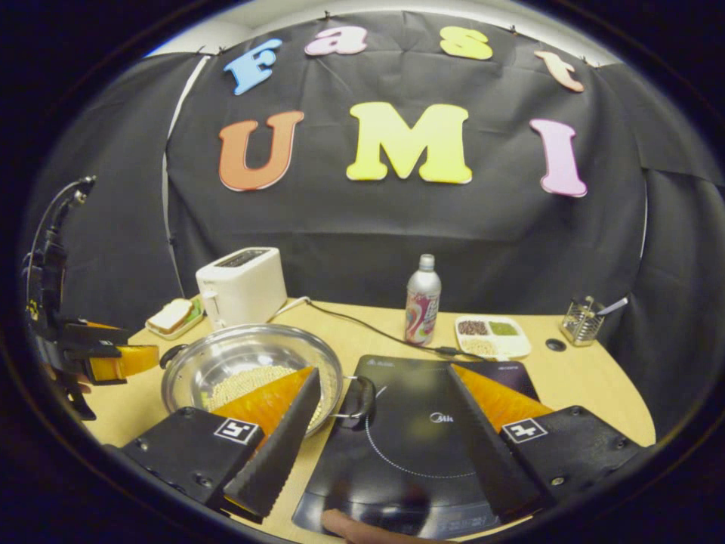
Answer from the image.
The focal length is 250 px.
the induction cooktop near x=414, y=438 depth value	8 inches
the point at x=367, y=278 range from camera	29 inches
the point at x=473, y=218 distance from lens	24 inches
